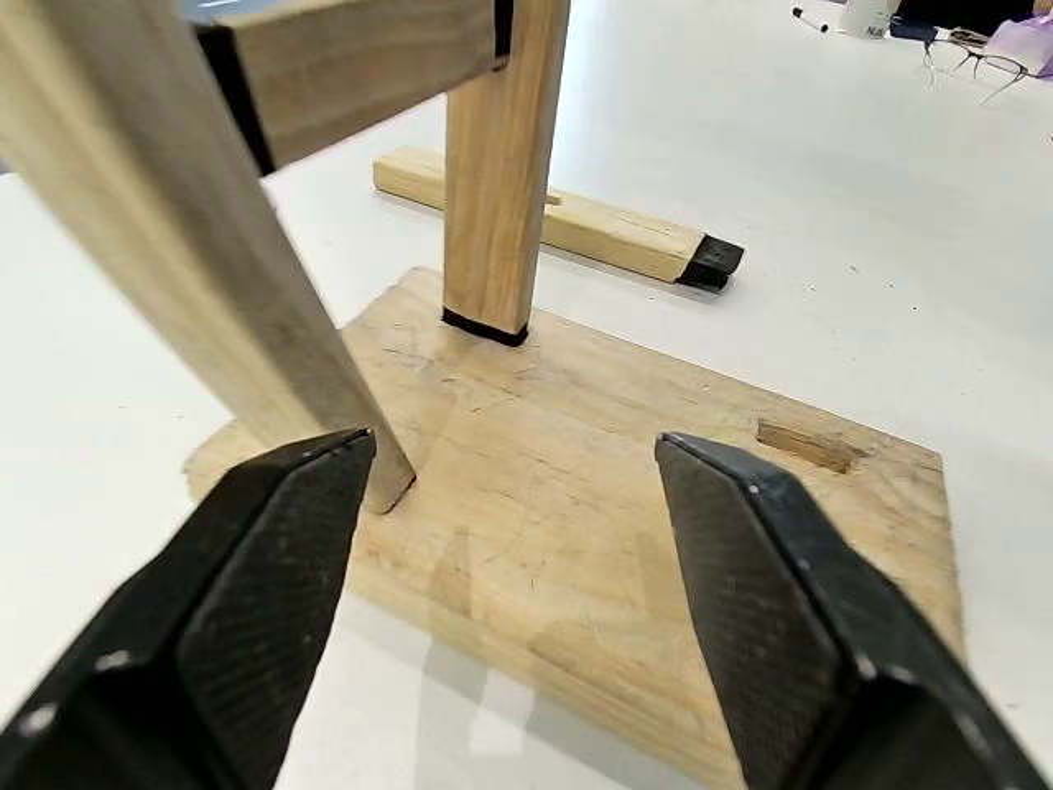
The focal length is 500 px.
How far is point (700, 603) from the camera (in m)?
0.081
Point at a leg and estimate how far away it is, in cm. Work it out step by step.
Location: (502, 114)
Opposite edges: (448, 160), (547, 172)
Size in pixels = √((547 - 448)² + (172 - 160)²) = 100 px
Actual size ≈ 3.6 cm
Distance from the camera = focal length × actual size / size in pixels = 500 × 3.6 / 100 = 18.0 cm
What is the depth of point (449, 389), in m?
0.194
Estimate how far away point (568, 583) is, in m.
0.147
